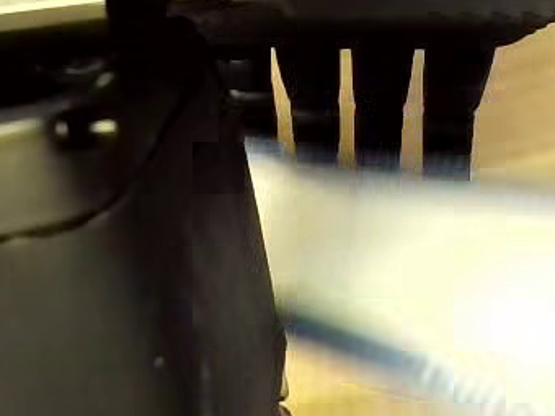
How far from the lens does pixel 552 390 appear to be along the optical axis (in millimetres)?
92

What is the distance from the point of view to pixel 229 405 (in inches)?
2.82

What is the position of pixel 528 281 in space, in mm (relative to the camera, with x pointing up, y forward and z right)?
(-15, 96, 50)

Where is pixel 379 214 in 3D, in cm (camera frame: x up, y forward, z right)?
(-0.1, 10.8, 2.2)

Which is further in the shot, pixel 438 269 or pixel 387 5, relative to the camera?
pixel 438 269

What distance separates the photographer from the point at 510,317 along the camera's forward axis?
9.6cm

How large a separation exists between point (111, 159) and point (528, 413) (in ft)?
0.288

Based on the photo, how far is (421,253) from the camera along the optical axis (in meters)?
0.103

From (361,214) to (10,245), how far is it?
0.072 metres

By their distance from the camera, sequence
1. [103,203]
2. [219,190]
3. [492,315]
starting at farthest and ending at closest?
[492,315] → [219,190] → [103,203]

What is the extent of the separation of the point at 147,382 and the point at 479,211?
0.074m

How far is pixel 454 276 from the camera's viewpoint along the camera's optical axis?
0.328ft

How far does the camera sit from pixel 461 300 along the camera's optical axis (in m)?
0.099

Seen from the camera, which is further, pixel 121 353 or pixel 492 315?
pixel 492 315

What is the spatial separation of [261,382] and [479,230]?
0.053 meters

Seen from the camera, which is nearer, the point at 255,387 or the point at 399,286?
the point at 255,387

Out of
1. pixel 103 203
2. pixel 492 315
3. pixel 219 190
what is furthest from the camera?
pixel 492 315

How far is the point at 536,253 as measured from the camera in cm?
9.7

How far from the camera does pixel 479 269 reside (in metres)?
0.099

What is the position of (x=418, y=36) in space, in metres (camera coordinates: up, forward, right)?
(0.031, 0.086, 0.025)

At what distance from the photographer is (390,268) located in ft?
0.340

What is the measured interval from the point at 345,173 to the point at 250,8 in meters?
0.049

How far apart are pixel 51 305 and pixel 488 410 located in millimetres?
81
